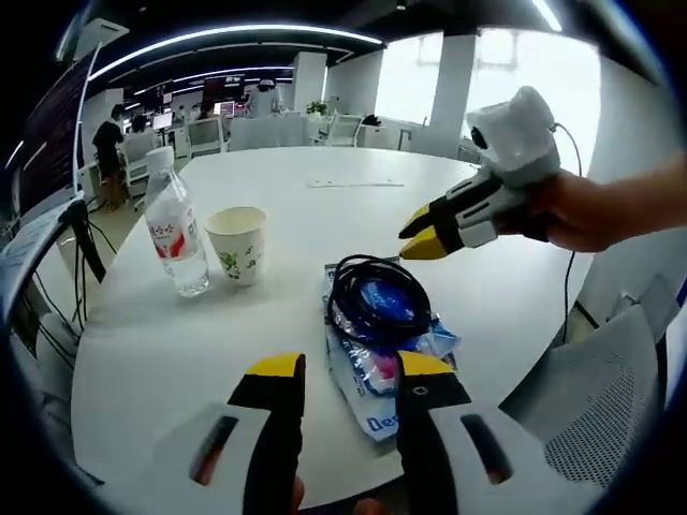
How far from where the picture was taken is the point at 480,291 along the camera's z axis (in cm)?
30.1

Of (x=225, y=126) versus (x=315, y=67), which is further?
(x=315, y=67)

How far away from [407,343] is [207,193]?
1.831 feet

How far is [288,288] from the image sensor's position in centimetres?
26.7

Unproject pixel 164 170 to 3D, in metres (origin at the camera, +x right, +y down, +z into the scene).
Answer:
(-0.176, -0.081, 0.149)

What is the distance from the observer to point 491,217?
6.14 inches

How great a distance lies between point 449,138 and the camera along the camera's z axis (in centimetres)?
265.0

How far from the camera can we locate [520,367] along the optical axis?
19.1 cm

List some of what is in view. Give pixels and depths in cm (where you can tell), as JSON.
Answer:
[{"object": "paper cup", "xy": [238, 245], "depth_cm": 21.7}, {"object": "blue-and-white packet", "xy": [370, 376], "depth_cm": 17.8}, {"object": "white round table", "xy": [322, 215], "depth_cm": 43.1}, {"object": "coiled black cable", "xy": [376, 295]}, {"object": "grey mesh chair", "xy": [601, 397]}, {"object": "thin flat strip", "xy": [354, 184], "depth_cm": 60.8}]

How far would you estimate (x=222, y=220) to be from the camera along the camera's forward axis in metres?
0.239

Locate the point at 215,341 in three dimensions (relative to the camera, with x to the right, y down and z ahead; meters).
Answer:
(-0.138, 0.088, 0.190)

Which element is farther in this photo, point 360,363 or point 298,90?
point 298,90

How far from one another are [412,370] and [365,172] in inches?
28.02

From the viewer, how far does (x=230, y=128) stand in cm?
92.3

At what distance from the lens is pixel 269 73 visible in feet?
13.787

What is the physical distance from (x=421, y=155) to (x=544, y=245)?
0.977 m

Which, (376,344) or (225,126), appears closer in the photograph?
(376,344)

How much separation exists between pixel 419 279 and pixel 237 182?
527 millimetres
